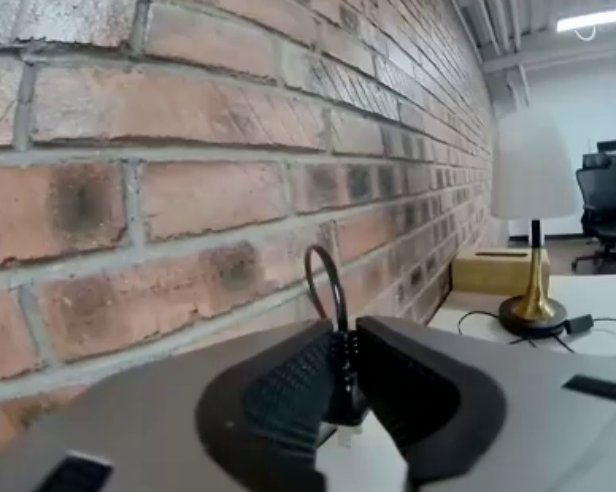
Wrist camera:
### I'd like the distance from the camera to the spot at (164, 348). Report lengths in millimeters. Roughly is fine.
146

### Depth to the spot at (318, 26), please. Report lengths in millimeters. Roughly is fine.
206

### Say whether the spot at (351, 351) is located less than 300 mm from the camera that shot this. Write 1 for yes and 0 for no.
1

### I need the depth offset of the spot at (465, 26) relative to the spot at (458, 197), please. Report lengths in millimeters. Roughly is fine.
639

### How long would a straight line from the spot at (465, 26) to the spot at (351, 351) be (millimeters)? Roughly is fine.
2593

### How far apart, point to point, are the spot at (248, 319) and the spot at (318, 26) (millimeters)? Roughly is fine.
315

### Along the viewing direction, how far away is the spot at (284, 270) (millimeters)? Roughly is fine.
209

